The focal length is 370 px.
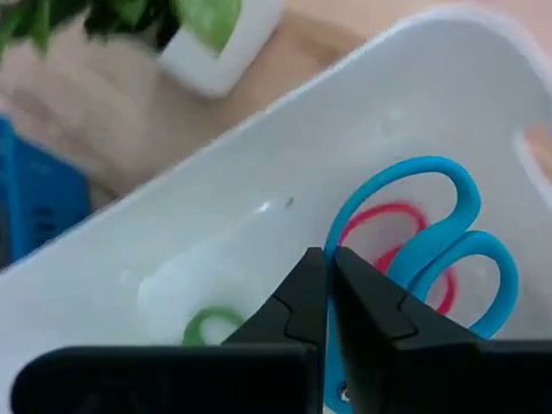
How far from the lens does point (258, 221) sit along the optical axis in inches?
7.29

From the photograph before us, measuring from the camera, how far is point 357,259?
97 millimetres

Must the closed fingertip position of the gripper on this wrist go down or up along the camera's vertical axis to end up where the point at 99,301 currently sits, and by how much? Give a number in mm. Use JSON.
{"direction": "down", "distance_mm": 24}

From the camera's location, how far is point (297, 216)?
0.180m

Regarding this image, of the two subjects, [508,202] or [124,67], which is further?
[124,67]

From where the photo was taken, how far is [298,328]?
6.4 centimetres

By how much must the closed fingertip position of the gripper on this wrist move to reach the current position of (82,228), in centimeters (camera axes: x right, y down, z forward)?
(-7.8, -1.1, 1.3)

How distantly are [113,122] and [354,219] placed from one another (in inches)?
5.76

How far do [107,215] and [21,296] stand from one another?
0.148 ft

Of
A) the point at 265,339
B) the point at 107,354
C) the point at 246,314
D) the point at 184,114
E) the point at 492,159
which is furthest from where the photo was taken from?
the point at 184,114

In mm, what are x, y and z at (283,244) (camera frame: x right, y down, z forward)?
(4, 18, 181)

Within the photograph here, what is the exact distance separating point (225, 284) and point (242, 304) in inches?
0.49

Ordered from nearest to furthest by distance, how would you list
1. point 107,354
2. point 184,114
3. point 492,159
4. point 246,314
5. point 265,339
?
point 107,354
point 265,339
point 492,159
point 246,314
point 184,114

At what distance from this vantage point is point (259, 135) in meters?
0.121

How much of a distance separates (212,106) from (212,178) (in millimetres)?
78

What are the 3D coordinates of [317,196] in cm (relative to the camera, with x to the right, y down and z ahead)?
(2.0, -0.5, 17.9)

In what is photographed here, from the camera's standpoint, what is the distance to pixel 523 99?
0.354 ft

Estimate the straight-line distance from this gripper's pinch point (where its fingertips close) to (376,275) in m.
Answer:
0.023

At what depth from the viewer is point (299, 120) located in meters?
0.128

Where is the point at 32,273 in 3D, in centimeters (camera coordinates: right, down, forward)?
(-8.0, 2.2, 12.9)

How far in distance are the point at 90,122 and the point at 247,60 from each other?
3.95 inches

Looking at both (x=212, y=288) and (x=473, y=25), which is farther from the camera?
(x=212, y=288)

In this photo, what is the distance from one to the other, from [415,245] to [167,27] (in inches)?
4.31

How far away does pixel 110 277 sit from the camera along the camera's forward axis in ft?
0.575

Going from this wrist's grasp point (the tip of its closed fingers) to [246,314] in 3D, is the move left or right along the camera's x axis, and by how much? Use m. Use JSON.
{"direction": "left", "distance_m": 0.032}

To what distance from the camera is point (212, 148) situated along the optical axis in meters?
0.113
